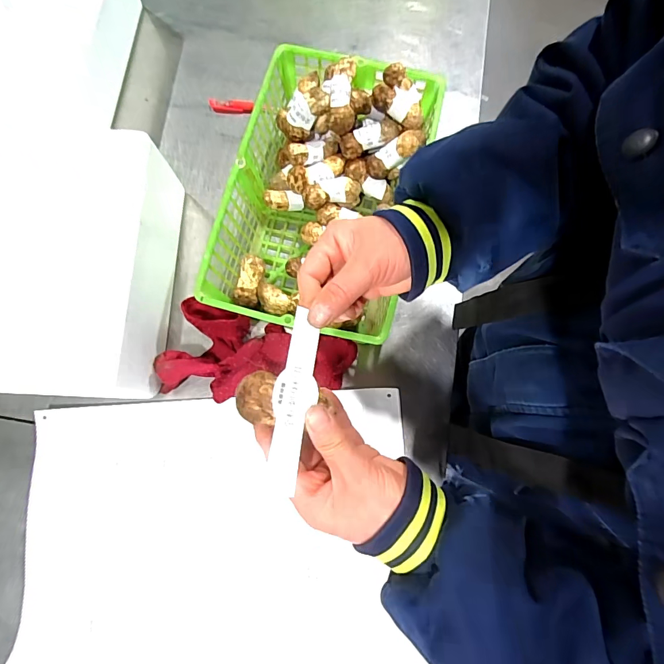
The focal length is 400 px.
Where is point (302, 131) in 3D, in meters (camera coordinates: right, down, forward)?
(-0.037, -0.248, 0.491)

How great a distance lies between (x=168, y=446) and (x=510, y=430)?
387 millimetres

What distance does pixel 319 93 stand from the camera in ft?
1.517

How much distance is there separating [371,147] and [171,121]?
30.4 centimetres

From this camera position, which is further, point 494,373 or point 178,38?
point 178,38

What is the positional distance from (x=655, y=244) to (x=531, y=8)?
1.846 m

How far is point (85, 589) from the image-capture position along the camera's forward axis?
458 mm

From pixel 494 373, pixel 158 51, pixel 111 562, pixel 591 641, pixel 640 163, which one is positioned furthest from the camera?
pixel 158 51

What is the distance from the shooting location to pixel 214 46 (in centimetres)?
59.8

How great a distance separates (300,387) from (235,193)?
0.294m

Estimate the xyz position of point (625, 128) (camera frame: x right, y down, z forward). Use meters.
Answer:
(0.138, -0.096, 0.186)

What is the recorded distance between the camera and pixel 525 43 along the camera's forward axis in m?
1.516

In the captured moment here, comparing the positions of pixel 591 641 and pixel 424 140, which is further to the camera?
pixel 424 140

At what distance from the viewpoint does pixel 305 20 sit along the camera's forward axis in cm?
61.0

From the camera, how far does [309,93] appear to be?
46.4 cm

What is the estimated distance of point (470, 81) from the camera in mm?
606

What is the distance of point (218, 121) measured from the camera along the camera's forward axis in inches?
22.94

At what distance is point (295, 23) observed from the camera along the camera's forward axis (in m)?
0.610

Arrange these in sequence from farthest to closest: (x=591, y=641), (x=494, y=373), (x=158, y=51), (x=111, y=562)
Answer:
(x=158, y=51) → (x=111, y=562) → (x=494, y=373) → (x=591, y=641)

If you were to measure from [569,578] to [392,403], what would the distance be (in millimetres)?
276

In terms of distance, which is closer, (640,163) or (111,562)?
(640,163)

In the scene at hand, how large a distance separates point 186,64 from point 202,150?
13.7 centimetres

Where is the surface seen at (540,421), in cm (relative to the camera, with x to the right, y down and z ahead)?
(17.2, 7.4, 32.7)
